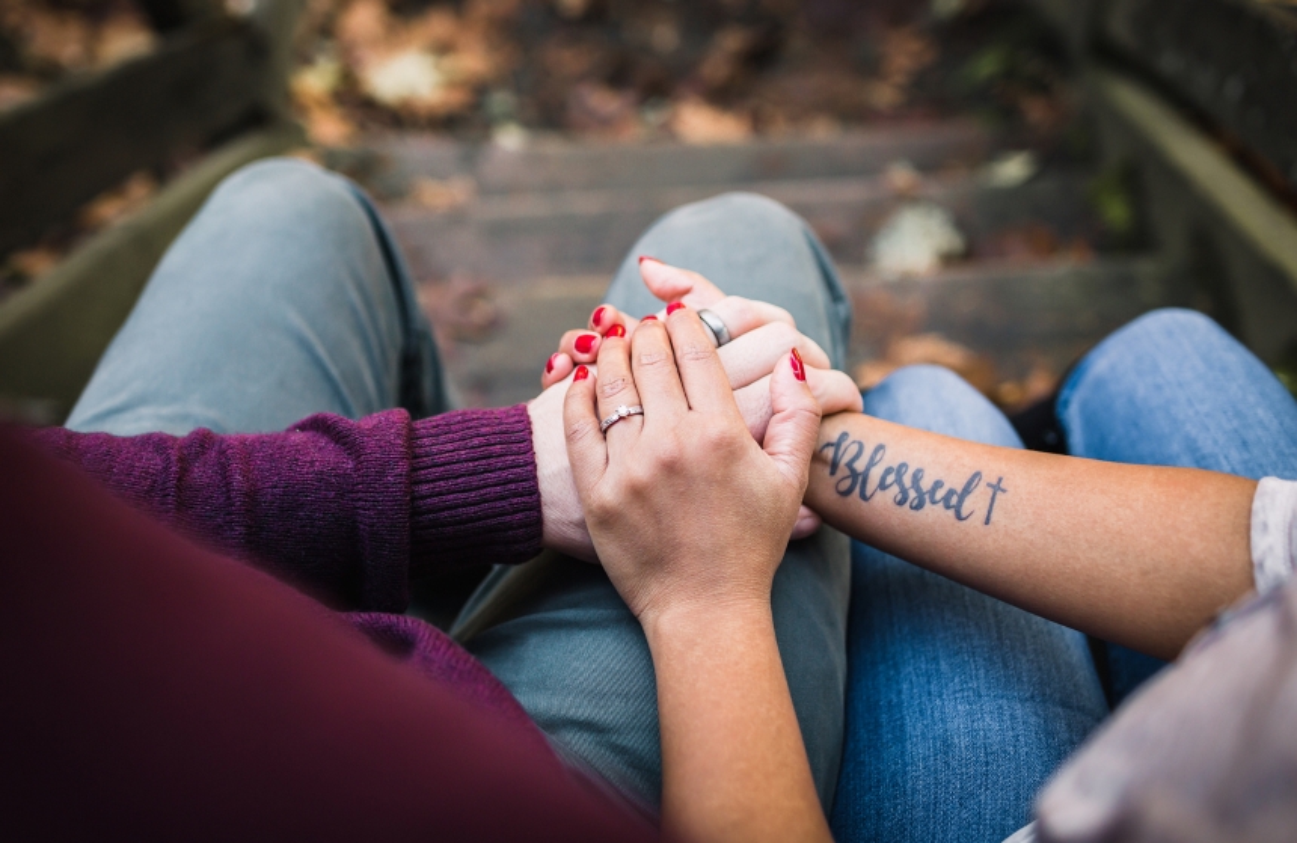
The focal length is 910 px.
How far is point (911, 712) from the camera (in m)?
0.461
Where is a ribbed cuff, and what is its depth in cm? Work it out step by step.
Pixel: (474, 490)
Opposite edges: (463, 564), (484, 410)
Span in pixels = sqrt((484 - 463)^2 + (564 - 410)^2) = 155 px
Actual span: about 8.5 cm
Distance from the camera = focal length * actual span / span in pixels = 910 * 8.5 / 155 = 49.9 cm
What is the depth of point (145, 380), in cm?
56.2
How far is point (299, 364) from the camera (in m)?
0.594
